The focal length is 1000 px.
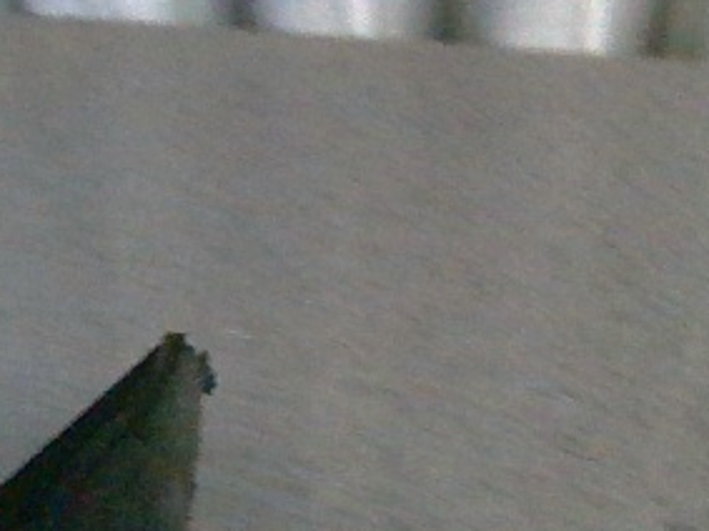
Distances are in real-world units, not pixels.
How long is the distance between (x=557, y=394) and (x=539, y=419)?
0.046 ft

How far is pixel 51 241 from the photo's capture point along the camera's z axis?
438mm

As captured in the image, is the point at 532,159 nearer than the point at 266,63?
Yes

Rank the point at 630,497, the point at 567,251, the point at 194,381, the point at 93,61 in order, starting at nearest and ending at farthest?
the point at 194,381, the point at 630,497, the point at 567,251, the point at 93,61

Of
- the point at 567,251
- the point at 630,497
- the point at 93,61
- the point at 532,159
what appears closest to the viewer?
the point at 630,497

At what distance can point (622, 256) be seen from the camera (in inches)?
17.12

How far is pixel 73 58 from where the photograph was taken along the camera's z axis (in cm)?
55.8

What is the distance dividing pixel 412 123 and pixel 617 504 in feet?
0.780

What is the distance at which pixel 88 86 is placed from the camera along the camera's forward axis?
1.759 ft

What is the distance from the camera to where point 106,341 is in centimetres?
39.4

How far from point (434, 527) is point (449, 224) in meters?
0.157

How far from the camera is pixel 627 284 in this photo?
0.421 meters

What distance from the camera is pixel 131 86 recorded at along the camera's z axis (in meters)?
0.537

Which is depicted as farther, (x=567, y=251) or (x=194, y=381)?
(x=567, y=251)

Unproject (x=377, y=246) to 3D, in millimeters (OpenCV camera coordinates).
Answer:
(10, -9, 437)

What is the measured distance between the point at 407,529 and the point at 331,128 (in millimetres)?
235

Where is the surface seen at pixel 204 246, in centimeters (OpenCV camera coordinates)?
(-6.4, -0.9, 43.6)

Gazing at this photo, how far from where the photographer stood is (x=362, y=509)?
1.109ft

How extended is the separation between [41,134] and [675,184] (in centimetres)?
31.2

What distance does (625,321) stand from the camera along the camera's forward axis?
0.404m

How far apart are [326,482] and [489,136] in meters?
0.222

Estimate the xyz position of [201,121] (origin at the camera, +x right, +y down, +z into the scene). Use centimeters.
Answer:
(-7.8, -7.4, 51.1)

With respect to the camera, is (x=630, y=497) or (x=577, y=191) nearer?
(x=630, y=497)
